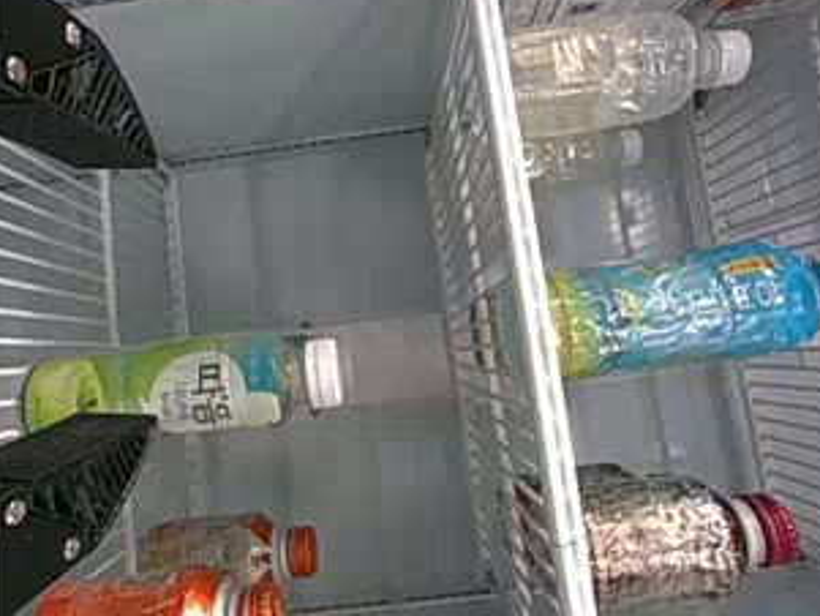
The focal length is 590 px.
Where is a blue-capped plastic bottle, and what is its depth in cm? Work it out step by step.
Pixel: (728, 303)
Edge pixels: (709, 248), (725, 358)
Size in pixels = sqrt((725 - 709)^2 + (358 - 248)^2) = 111 px
Actual size: about 6.2 cm
Distance from the camera = focal length * actual size / size in pixels = 590 * 6.2 / 111 = 33.0 cm
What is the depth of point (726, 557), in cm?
30.9
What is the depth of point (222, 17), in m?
0.379
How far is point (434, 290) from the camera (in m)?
0.626
